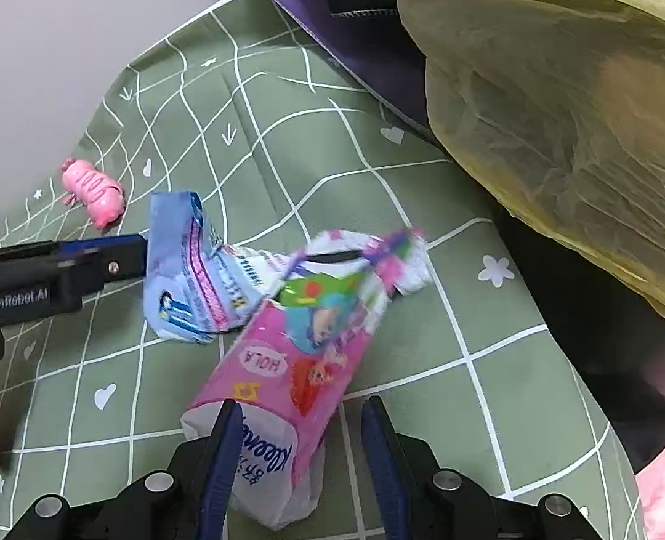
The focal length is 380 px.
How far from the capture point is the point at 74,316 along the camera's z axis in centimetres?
20.6

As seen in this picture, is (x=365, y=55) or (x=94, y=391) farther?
(x=365, y=55)

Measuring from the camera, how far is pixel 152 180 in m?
0.28

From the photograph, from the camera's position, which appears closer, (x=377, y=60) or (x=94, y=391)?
(x=94, y=391)

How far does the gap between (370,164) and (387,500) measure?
145mm

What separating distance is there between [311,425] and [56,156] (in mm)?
436

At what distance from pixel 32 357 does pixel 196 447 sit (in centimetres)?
20.4

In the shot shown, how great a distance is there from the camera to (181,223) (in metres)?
0.17

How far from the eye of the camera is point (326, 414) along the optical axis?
4.46 inches

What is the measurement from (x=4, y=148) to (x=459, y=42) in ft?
1.58

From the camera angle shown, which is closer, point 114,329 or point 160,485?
point 160,485

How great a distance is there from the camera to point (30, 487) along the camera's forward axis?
0.13 m

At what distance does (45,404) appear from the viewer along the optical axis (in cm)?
16.5

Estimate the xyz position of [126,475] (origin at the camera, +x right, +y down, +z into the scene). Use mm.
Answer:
(-87, 86, 127)

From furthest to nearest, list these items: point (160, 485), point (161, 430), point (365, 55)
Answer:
1. point (365, 55)
2. point (161, 430)
3. point (160, 485)

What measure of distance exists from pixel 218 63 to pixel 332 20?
0.09 m

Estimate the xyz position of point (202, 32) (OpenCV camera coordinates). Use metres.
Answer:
(-0.104, -0.207, 0.267)

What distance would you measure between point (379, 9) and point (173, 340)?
0.23m

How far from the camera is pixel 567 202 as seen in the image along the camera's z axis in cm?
9.0

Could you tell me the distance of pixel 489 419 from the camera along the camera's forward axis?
4.31 inches

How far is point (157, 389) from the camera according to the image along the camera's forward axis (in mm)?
153

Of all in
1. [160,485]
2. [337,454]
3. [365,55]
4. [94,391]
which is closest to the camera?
[160,485]

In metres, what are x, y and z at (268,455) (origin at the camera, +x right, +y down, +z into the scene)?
(-0.019, 0.055, 0.103)
